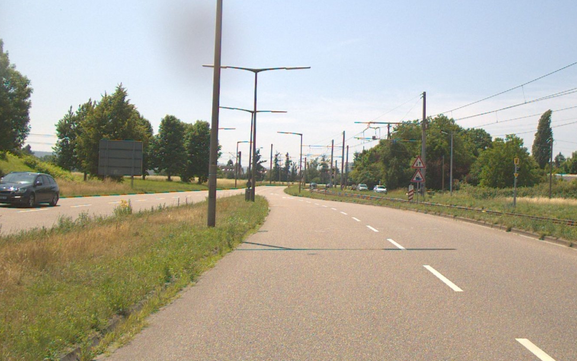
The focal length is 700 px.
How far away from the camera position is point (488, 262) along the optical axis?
1258 centimetres

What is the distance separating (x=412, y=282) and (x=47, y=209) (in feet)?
74.3

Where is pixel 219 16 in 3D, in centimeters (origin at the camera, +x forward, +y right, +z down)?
(1960, -193, -437)

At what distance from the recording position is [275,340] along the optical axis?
22.0 ft

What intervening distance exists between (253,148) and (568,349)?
1652 inches

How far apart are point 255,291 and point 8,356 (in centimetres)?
453

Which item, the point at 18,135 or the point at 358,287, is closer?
the point at 358,287

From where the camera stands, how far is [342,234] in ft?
65.1

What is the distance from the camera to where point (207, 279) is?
1074 cm

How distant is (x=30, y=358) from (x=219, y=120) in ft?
47.4

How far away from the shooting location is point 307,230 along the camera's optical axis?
70.8ft

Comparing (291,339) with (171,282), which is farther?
(171,282)

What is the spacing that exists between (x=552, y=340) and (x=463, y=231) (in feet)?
46.6

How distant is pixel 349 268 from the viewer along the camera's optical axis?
12.0 meters

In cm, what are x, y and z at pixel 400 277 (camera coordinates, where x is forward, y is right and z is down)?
(1085, 176, 144)

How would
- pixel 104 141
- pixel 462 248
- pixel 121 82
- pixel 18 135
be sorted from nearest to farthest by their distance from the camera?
pixel 462 248 < pixel 18 135 < pixel 104 141 < pixel 121 82

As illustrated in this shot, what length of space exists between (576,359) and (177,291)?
525 cm

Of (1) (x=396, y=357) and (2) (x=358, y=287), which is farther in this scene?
(2) (x=358, y=287)

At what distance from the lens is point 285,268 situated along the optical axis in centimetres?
1206

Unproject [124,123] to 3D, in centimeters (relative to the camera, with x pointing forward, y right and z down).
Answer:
(6966, -1610, -534)

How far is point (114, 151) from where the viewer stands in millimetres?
66359

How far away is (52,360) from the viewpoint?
18.4ft

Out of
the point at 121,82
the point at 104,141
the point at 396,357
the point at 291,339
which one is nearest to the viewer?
the point at 396,357
